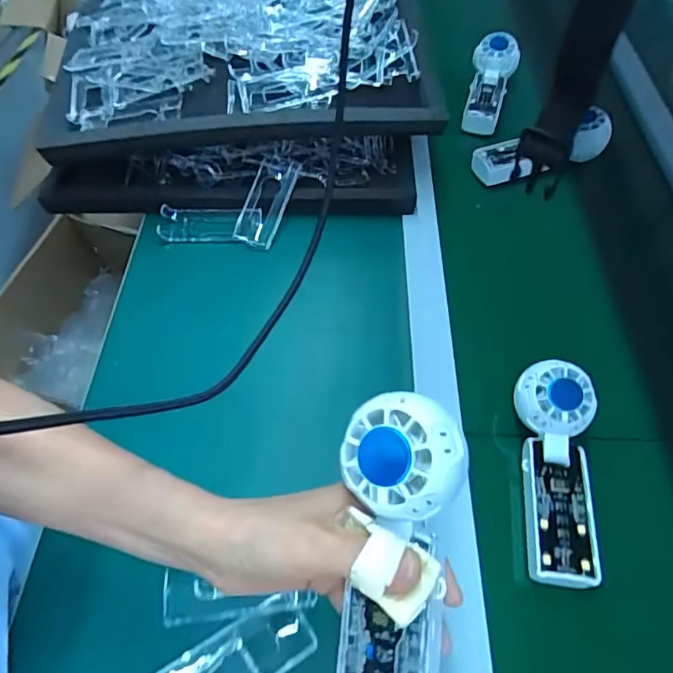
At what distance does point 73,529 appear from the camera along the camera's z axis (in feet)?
0.912

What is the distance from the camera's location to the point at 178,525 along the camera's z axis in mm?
259

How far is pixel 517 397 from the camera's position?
0.430m

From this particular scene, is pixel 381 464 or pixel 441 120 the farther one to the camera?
pixel 441 120

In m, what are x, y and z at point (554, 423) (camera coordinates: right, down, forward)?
(0.176, 0.070, 0.410)

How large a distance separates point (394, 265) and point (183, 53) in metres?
0.341

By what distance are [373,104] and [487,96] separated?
0.775ft

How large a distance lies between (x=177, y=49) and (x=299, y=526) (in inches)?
21.90

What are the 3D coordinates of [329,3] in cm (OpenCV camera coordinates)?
(-0.8, -37.8, 58.0)

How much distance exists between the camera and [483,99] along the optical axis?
68.1 cm

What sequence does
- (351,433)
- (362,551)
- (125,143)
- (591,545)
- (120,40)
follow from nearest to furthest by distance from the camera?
1. (362,551)
2. (351,433)
3. (591,545)
4. (125,143)
5. (120,40)

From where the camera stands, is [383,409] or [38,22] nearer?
[383,409]

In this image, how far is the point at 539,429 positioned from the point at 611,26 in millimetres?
290

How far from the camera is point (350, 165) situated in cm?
59.2

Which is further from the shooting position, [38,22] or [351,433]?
[38,22]

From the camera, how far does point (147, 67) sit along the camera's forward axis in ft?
1.895

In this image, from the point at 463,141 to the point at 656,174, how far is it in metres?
0.250

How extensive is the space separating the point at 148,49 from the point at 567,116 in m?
0.509

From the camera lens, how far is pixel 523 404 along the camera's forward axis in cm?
42.5

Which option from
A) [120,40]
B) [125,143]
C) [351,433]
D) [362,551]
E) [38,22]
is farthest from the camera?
[38,22]

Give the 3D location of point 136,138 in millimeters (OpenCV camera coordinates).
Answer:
(-208, -206, 531)

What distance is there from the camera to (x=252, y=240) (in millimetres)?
564

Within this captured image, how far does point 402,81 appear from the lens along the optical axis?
22.50 inches
